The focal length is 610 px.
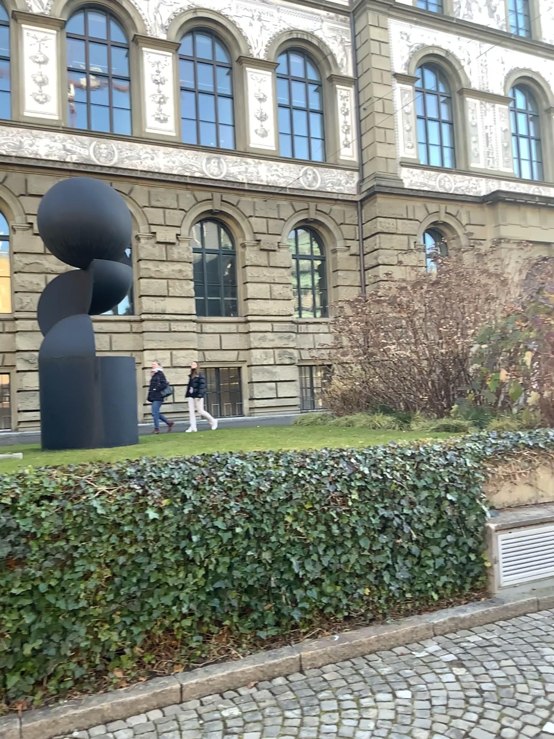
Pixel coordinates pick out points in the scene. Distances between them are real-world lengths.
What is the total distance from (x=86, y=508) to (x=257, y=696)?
4.56 ft

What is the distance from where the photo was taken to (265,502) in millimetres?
4035

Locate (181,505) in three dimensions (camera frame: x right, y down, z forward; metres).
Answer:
(-0.58, 0.88, 3.77)

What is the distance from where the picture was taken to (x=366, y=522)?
169 inches

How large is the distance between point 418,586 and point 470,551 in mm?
538

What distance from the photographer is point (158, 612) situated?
359 cm

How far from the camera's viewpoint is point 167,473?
12.6 ft

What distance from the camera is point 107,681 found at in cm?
343

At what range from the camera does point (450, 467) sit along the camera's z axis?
469 centimetres

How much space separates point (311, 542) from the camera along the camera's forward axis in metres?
4.10

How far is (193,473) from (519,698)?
2.21m

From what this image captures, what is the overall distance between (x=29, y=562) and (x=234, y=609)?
1257mm

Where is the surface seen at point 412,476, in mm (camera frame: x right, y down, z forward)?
(1024, 859, 4586)

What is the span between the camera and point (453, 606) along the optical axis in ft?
14.3

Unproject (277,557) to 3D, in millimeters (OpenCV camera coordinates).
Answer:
(8, 1261, 3953)

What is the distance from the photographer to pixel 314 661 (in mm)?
3633

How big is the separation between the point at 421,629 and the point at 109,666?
1985 mm
